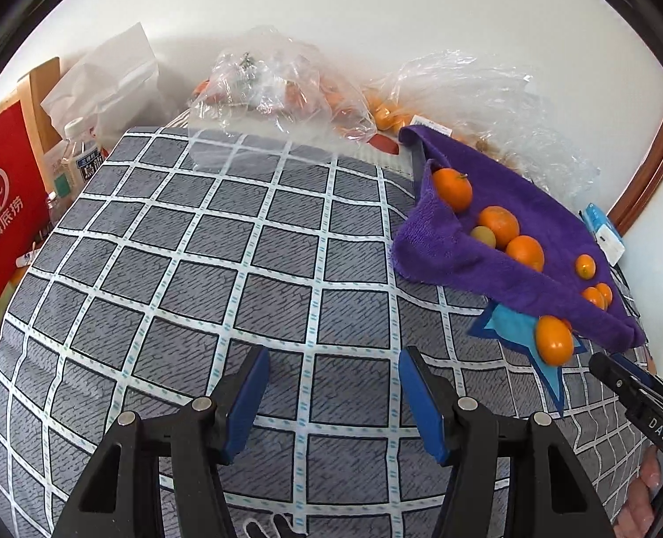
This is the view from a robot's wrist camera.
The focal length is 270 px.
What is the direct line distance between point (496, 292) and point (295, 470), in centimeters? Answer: Around 17.0 centimeters.
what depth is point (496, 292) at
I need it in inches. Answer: Around 6.7 inches.
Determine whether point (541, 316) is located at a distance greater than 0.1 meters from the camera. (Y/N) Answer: Y.
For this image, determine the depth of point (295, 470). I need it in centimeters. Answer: Around 8.8 centimeters.
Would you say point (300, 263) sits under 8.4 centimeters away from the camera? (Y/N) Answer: N.
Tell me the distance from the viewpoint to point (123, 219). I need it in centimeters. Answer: Around 14.2 centimeters.
